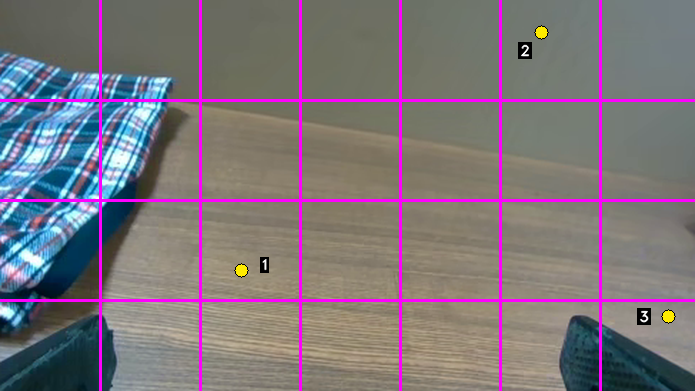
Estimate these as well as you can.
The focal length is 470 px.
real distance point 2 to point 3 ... 34 cm.
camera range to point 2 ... 56 cm.
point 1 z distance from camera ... 36 cm.
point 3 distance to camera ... 41 cm.
